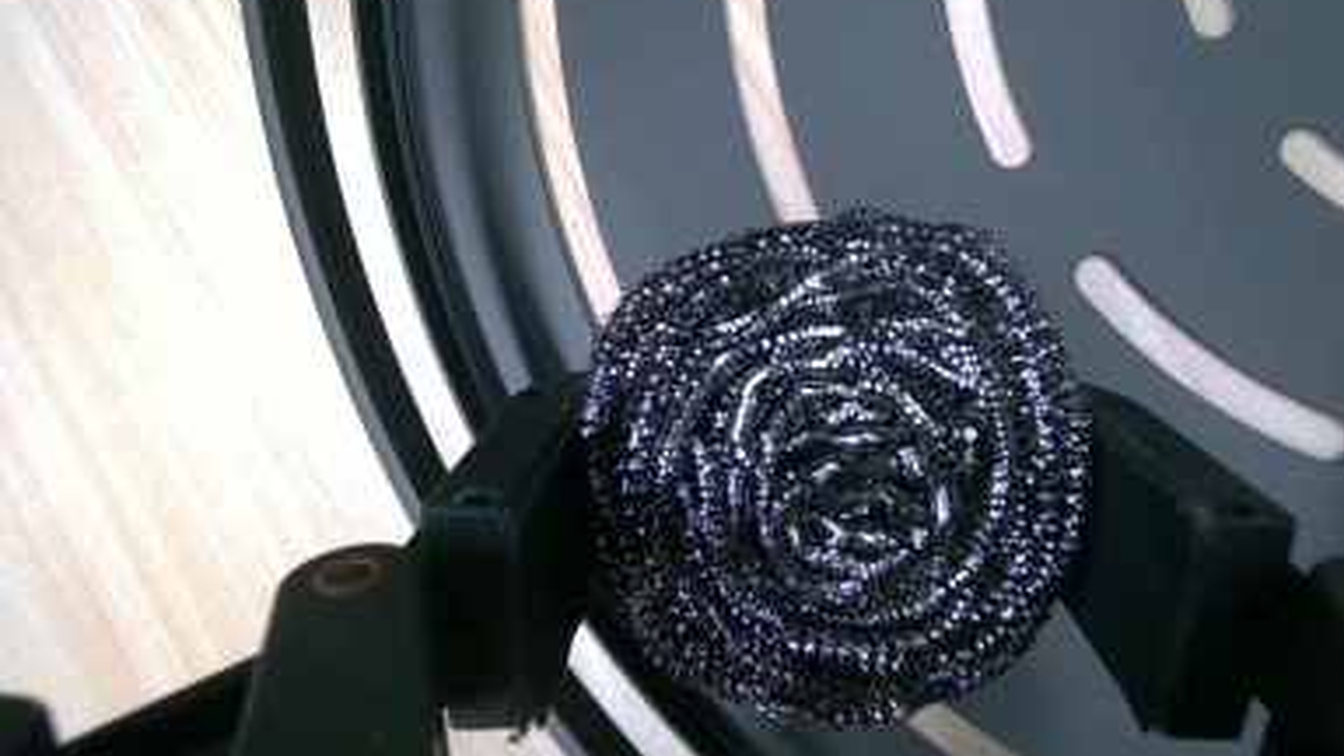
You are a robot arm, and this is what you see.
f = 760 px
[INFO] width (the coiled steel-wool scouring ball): 46 millimeters
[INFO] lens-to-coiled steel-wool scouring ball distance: 65 millimeters
